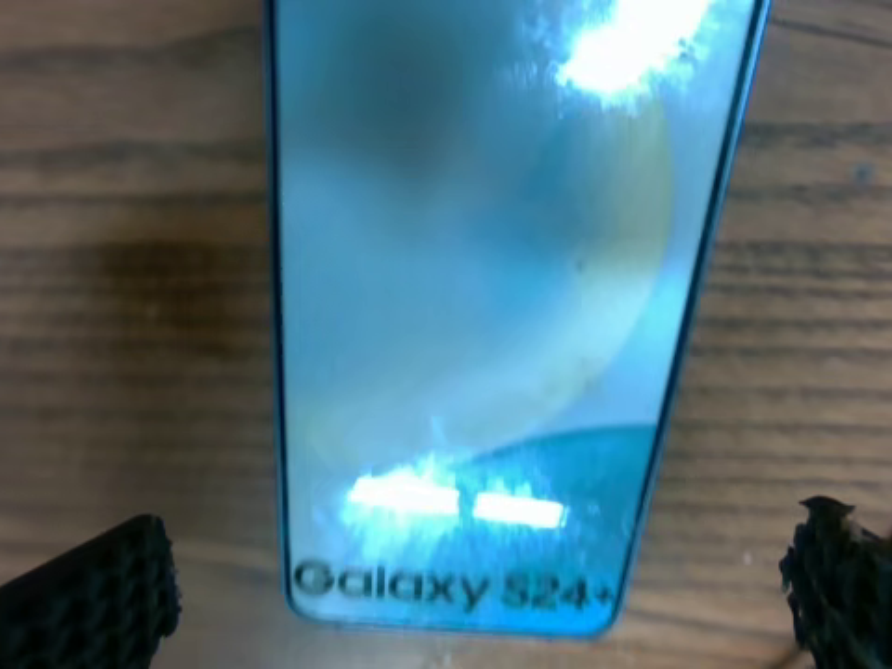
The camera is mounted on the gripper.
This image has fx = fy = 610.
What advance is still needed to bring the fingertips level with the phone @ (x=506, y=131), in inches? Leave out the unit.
1.2

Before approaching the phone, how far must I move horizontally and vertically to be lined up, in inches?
right 0.3, up 2.3

